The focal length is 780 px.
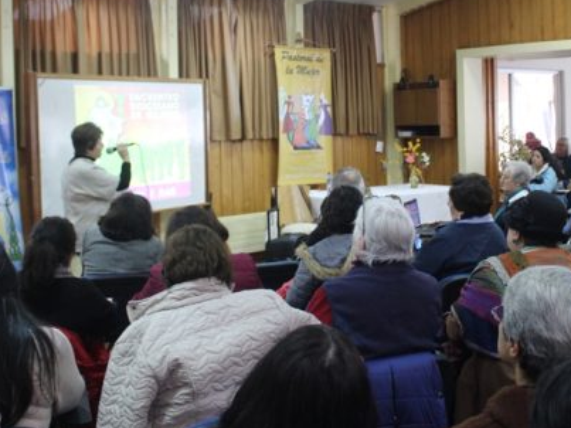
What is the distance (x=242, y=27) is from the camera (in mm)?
8118

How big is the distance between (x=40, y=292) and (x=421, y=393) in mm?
1373

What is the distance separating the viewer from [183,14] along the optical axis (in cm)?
763

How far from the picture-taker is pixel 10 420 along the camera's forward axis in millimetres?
2035

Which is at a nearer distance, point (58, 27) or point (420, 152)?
point (58, 27)

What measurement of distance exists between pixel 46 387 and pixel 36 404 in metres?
0.05

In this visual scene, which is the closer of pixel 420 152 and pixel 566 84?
pixel 420 152

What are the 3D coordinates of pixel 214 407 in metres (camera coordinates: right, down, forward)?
(-0.18, 0.51, 2.10)

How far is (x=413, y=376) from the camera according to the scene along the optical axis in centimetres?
243

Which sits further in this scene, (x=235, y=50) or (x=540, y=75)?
(x=540, y=75)

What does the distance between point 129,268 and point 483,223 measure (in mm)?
1670

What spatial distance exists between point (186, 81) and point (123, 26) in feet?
2.48

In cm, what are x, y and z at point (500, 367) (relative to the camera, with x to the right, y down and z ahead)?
(69, 49, 248)

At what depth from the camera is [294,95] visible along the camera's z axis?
27.7 ft

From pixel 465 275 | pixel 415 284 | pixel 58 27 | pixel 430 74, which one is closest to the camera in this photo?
pixel 415 284

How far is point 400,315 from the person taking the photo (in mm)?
2492

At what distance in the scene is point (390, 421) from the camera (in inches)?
95.1

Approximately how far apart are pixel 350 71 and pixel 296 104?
3.41ft

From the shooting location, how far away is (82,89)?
21.2 ft

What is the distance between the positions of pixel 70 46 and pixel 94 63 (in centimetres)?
25

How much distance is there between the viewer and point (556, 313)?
1.72 meters

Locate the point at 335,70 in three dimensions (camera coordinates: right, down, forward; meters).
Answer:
(0.58, -1.67, 8.96)

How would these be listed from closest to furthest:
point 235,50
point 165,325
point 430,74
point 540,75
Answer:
point 165,325, point 235,50, point 430,74, point 540,75
